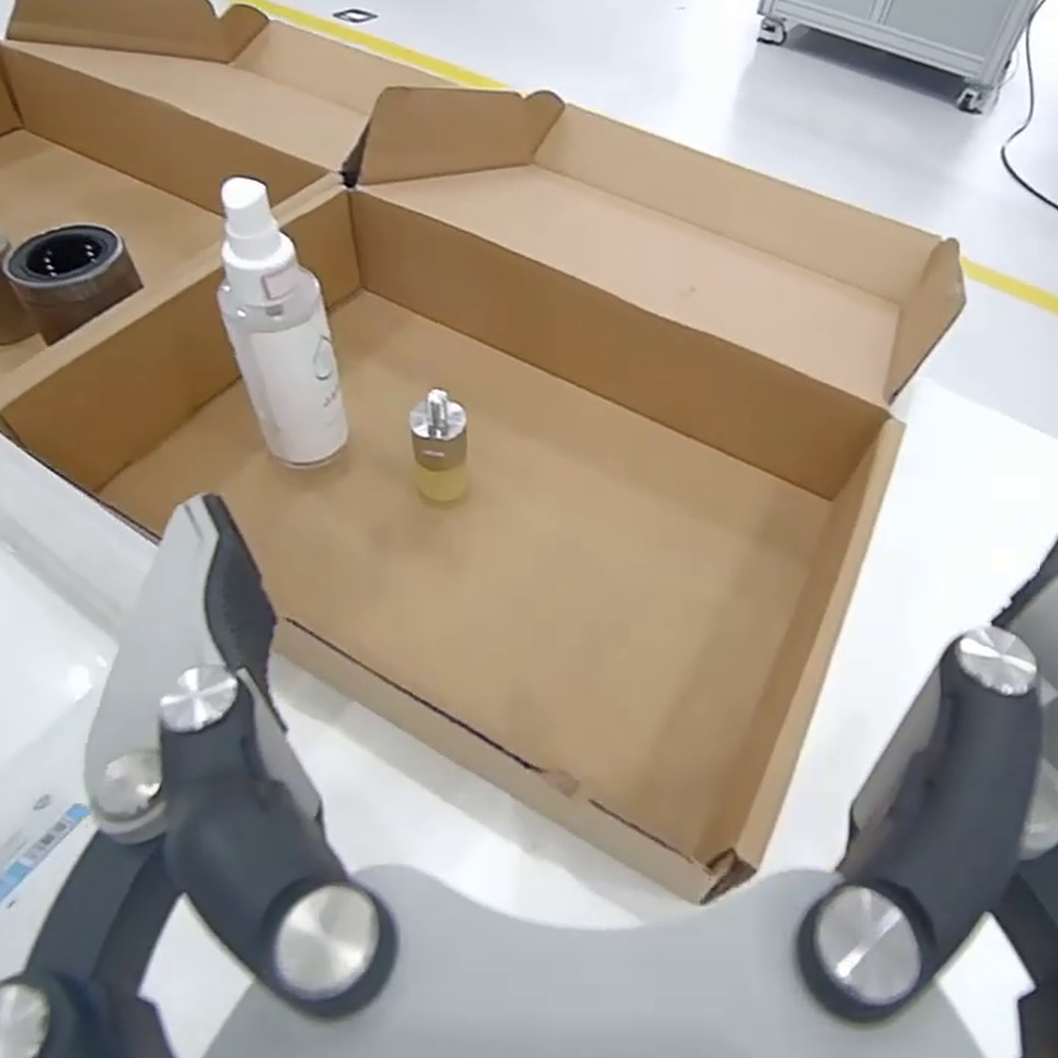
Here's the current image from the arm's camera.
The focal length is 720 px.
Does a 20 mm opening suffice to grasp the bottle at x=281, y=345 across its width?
Nope
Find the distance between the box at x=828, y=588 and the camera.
277 mm
